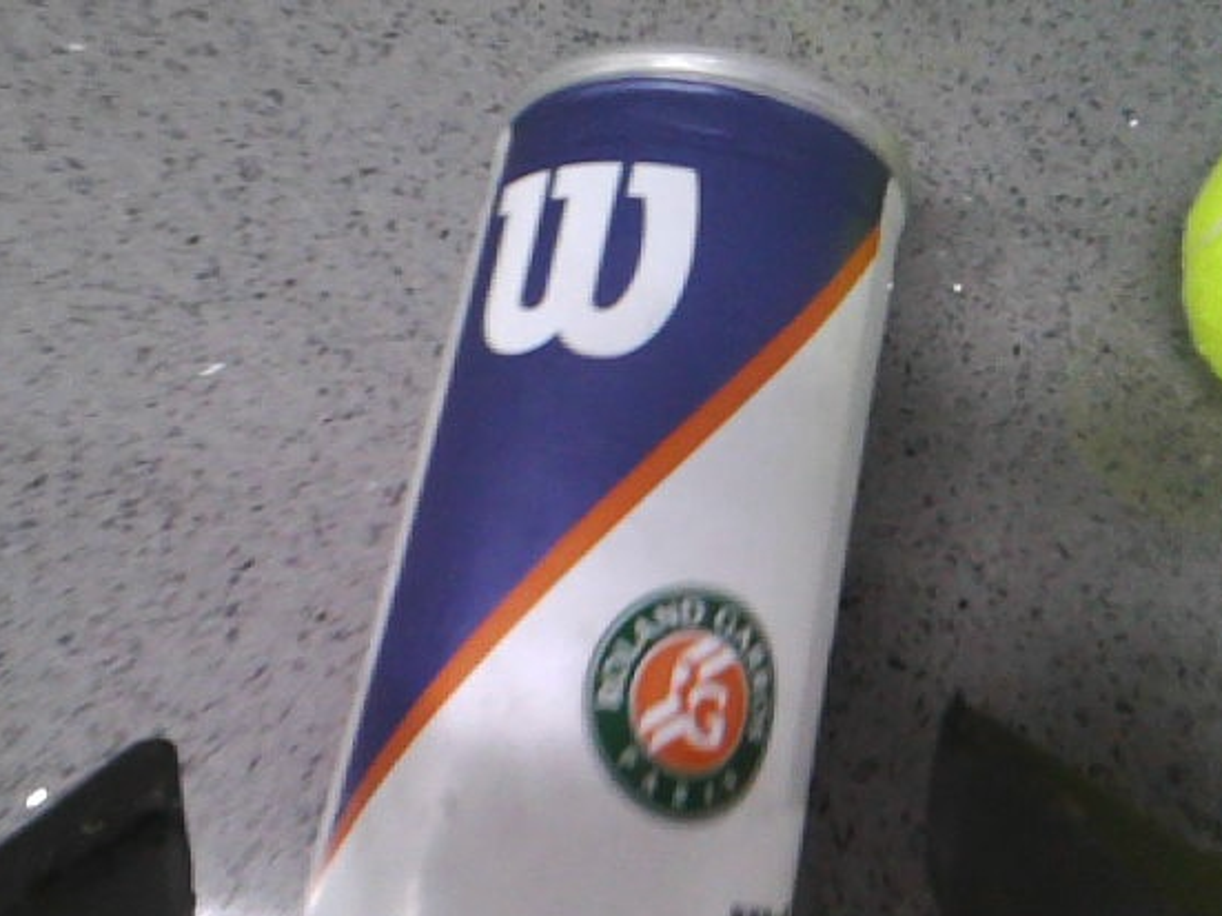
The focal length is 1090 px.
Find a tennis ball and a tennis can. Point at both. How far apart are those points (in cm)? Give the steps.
Tennis ball: pixel (1218, 245), depth: about 18.7 cm
Tennis can: pixel (557, 848), depth: about 14.1 cm
Gap in the image plane: about 14.3 cm
Depth gap = 18.7 - 14.1 = 4.6 cm
Straight-line distance = sqrt(gap in the image plane^2 + depth gap^2) = sqrt(14.3^2 + 4.6^2) = 15.0 cm
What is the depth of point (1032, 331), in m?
0.224
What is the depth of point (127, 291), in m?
0.251
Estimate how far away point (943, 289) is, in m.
0.228
